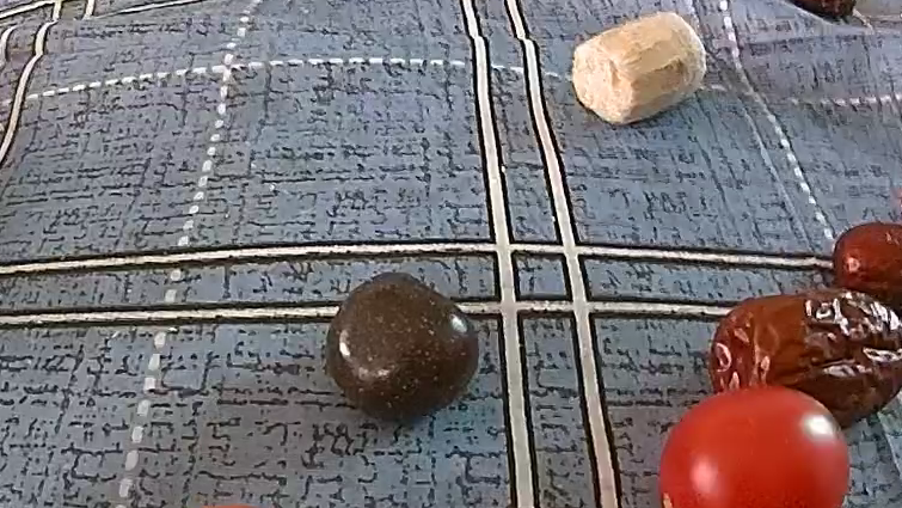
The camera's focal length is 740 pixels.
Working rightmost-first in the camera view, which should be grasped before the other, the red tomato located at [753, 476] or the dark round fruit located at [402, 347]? the red tomato
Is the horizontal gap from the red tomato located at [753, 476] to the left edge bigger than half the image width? yes
